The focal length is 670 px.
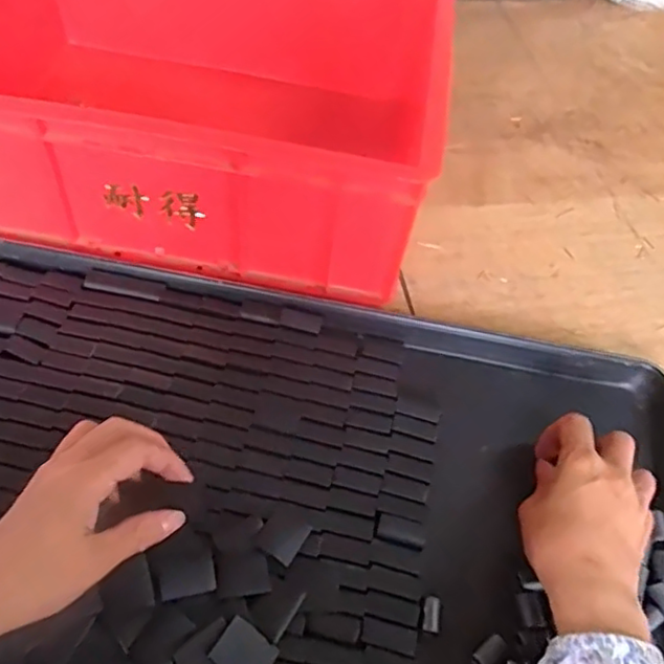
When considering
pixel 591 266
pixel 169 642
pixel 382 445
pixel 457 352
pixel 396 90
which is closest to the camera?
pixel 169 642

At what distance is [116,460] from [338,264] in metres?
0.222

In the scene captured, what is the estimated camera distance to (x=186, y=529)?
413mm

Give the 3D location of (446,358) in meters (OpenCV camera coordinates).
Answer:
(0.089, 0.021, 0.520)

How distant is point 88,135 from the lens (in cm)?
45.0

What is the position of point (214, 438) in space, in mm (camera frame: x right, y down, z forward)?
(-80, 72, 455)

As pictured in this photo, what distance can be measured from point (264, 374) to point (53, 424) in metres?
0.147

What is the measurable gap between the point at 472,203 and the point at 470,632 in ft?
1.263

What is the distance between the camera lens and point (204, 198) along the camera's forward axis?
1.618ft

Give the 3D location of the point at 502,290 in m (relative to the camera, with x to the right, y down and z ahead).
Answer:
(0.147, -0.036, 0.575)

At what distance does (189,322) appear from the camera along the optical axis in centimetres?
51.4

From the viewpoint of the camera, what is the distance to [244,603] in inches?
15.30

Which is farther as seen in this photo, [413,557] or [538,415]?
[538,415]

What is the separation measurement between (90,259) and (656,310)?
0.479 m

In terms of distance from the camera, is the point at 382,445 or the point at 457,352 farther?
the point at 457,352

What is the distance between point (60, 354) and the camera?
48.7cm

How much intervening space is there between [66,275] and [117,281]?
40mm

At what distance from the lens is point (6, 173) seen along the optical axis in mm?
498

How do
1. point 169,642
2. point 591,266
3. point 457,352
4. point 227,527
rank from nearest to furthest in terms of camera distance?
1. point 169,642
2. point 227,527
3. point 457,352
4. point 591,266

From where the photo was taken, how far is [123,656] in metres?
0.372

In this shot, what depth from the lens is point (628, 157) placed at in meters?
0.703

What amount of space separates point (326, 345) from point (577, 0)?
68.6cm
